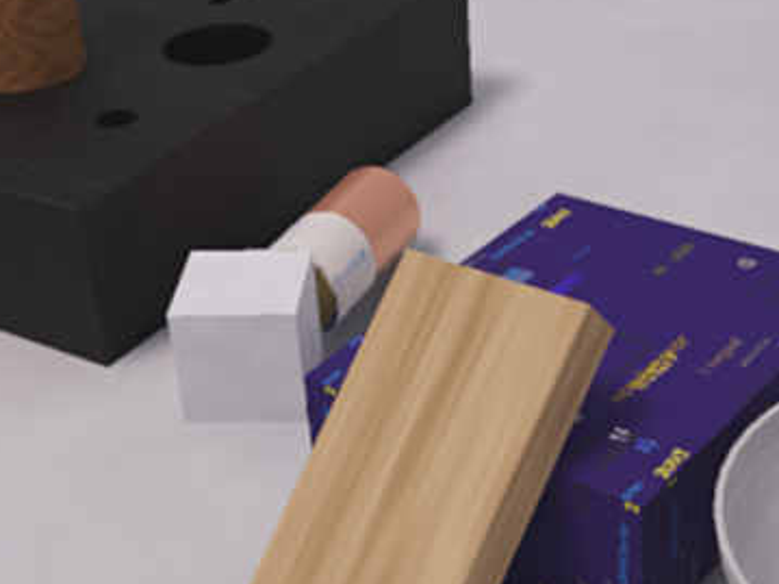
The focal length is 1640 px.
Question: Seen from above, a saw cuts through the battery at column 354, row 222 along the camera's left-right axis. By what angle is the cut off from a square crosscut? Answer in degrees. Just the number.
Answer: 28

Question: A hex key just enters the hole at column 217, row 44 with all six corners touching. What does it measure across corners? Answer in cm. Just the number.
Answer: 3

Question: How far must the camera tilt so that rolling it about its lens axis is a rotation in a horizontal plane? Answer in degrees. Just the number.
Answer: 60

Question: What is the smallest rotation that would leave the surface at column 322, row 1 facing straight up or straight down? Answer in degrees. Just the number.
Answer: 0

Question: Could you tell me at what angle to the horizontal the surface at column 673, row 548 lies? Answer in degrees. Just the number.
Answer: 90

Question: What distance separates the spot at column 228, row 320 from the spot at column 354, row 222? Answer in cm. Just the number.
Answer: 6

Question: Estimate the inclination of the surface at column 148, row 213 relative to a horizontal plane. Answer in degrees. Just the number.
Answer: 90

